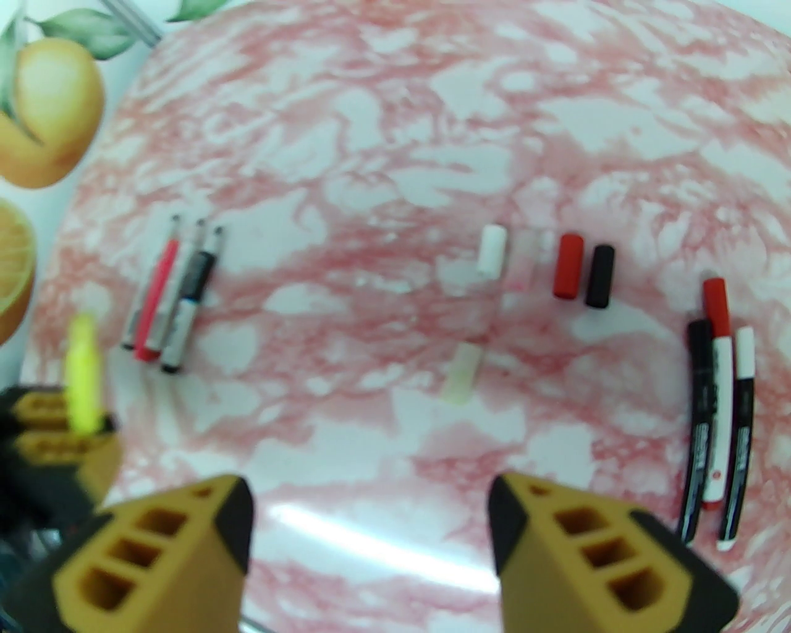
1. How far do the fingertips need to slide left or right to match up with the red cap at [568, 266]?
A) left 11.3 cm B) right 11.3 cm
B)
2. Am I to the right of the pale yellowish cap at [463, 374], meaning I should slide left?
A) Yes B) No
B)
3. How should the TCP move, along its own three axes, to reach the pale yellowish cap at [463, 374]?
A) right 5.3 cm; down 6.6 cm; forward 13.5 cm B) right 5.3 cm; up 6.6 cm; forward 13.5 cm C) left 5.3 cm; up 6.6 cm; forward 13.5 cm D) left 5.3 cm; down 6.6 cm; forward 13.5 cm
A)
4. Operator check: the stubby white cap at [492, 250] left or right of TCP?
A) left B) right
B)
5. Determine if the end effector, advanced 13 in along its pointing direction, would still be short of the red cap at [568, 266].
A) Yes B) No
B)
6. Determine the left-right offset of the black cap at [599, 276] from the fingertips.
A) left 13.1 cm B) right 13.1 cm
B)
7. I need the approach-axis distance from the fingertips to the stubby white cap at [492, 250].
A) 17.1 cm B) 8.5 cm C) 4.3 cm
A)
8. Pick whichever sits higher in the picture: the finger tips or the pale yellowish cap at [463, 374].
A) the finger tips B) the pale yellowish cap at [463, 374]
B)
